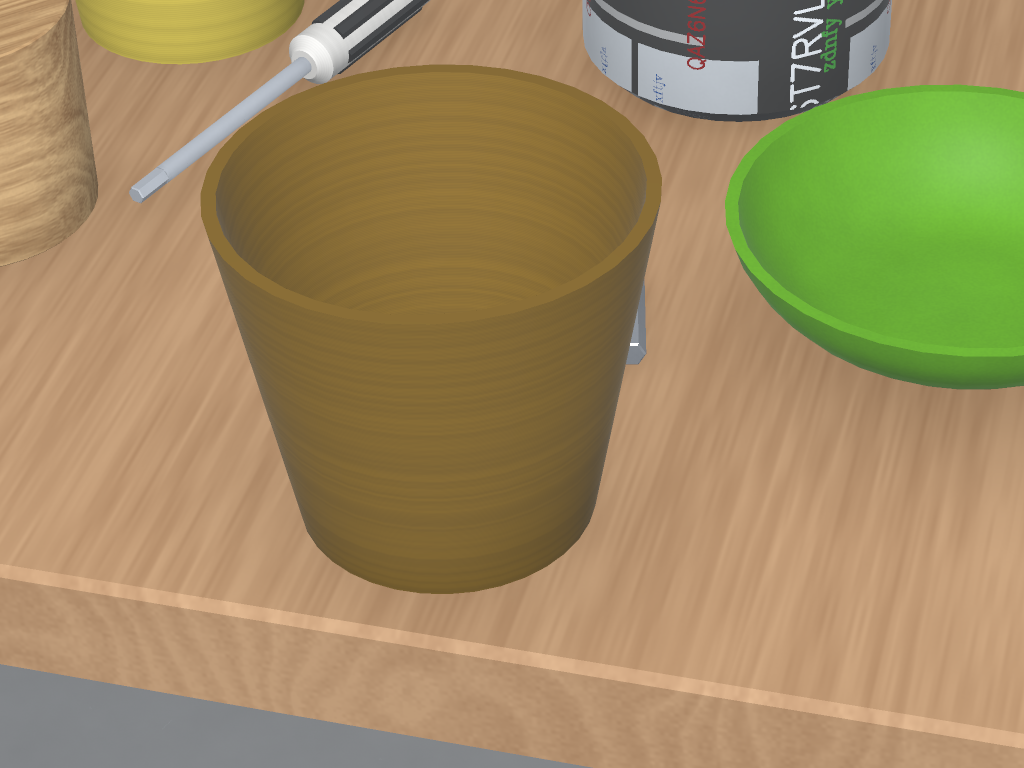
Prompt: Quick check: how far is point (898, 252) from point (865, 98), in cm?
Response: 4 cm

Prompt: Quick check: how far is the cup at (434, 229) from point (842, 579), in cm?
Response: 11 cm

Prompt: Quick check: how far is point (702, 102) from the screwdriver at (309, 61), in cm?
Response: 10 cm

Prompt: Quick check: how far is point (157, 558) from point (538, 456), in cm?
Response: 9 cm

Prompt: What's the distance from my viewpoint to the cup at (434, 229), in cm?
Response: 59 cm from the camera.

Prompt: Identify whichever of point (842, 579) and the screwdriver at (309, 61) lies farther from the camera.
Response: It would be the screwdriver at (309, 61).

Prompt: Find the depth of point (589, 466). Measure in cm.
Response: 56 cm.

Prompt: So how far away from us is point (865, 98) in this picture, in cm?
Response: Depth: 65 cm.

